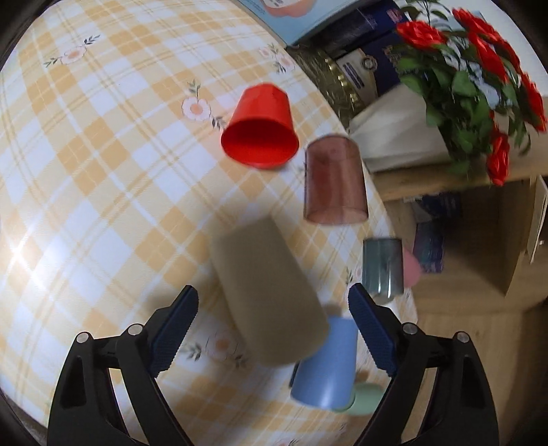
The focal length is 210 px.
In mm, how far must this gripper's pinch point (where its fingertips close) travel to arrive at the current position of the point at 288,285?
14

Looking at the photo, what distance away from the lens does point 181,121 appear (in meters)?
0.160

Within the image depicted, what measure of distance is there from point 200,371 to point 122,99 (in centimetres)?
25.0

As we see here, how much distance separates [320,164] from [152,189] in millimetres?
169

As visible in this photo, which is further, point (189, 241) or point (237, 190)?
point (237, 190)

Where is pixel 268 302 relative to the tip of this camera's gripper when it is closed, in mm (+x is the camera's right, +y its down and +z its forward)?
(-2, 14, 3)

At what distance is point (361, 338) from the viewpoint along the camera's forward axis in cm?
31.8

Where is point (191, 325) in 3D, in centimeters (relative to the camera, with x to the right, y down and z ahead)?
(-6.7, 8.1, 15.2)

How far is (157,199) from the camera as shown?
0.478 feet

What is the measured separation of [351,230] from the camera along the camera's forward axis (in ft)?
1.014

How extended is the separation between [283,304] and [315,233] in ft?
0.445

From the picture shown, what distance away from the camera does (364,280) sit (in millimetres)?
317

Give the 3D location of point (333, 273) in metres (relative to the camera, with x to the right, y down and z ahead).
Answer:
(0.082, 0.061, 0.272)

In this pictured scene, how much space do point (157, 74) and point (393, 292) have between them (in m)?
0.407

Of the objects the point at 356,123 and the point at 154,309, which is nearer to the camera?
the point at 154,309

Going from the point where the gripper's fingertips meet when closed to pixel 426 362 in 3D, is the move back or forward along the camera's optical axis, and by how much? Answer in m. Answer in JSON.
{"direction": "back", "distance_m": 0.084}

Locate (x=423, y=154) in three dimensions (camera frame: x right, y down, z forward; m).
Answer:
(0.260, -0.126, 0.279)

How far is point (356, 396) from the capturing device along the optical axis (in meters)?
0.222

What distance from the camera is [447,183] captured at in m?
0.270

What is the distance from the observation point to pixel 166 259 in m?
0.147

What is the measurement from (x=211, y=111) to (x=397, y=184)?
1.196ft

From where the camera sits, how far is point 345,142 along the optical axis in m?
0.214

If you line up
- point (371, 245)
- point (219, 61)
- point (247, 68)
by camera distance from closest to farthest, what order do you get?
point (219, 61)
point (247, 68)
point (371, 245)

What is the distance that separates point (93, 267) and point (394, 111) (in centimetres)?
43.8

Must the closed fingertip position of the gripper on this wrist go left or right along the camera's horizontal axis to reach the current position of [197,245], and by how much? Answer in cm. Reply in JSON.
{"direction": "left", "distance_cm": 6.1}

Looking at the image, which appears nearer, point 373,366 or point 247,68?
point 247,68

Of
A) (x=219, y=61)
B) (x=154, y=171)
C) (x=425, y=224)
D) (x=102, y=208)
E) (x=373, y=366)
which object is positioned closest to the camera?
(x=102, y=208)
